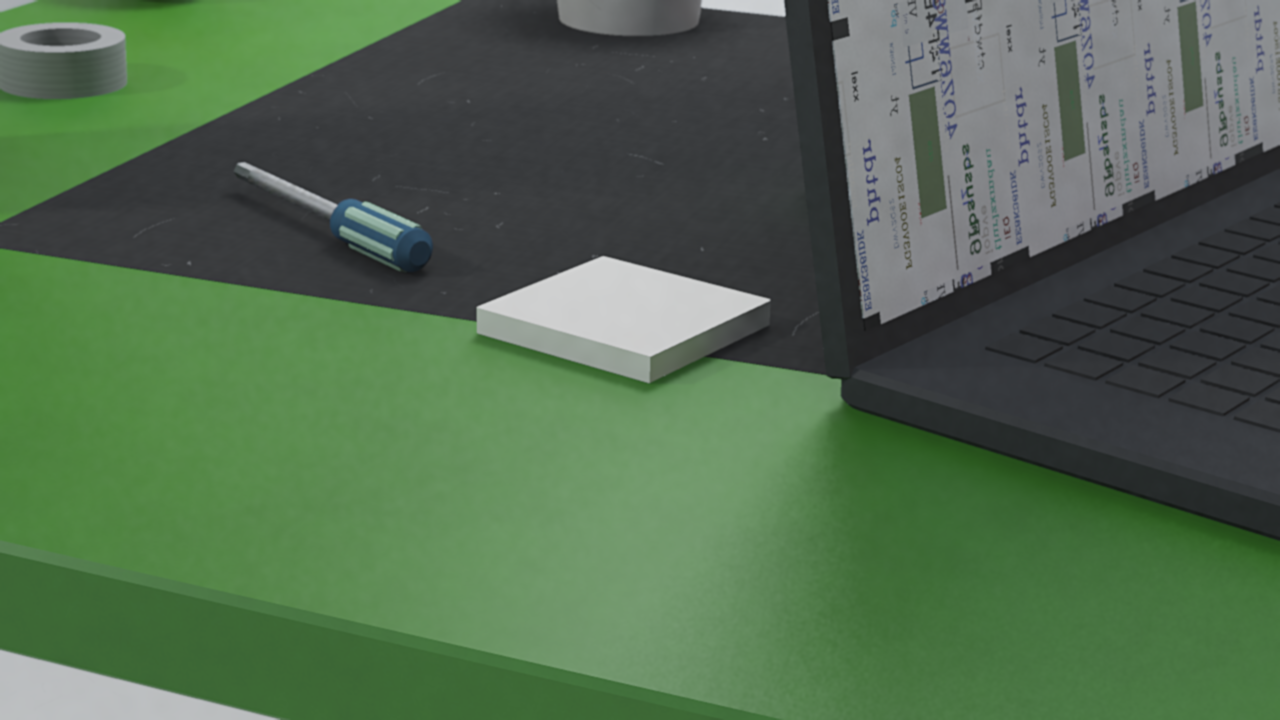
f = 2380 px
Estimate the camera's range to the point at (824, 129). 64.0 cm.
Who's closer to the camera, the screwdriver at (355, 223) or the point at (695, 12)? Closer: the screwdriver at (355, 223)
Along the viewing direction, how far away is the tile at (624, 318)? Roughly 69.9 cm.
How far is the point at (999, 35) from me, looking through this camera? About 70.6 cm from the camera.
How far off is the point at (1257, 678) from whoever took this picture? Somewhere near 52.0 cm.
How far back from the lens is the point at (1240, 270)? 74.4 cm or so.
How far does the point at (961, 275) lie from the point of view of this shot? Roughly 69.6 cm from the viewpoint.
